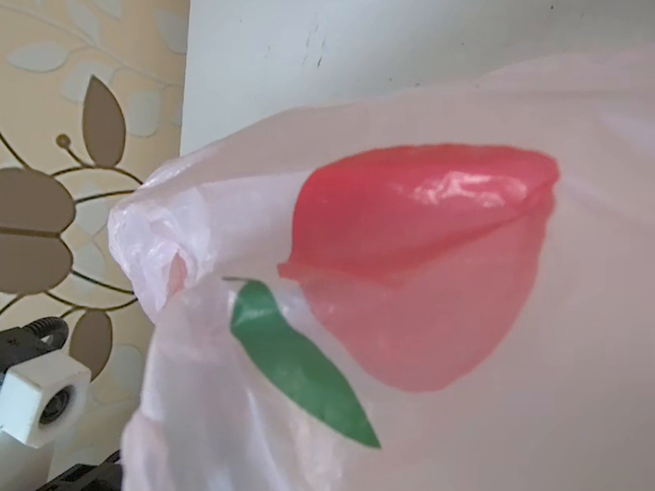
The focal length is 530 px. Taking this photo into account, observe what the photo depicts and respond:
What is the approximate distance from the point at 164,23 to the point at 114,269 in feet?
1.15

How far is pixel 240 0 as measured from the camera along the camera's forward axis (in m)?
0.60

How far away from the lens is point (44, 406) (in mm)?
220

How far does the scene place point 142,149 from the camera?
0.80 meters

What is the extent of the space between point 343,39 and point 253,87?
147 mm

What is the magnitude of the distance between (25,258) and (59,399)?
56.4 cm

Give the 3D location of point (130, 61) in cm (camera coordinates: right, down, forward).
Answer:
(-28.6, -24.5, 78.1)

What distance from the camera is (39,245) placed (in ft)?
2.36

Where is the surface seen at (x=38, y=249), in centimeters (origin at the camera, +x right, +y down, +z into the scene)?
(-40.2, 0.7, 71.9)

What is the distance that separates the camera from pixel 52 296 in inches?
28.86

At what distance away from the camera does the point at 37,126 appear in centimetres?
71.2

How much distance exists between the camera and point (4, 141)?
0.69 metres

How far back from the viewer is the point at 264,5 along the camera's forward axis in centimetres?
54.5

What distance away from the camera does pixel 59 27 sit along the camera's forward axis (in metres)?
0.72

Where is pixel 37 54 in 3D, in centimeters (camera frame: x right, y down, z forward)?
(-38.3, -23.1, 70.6)
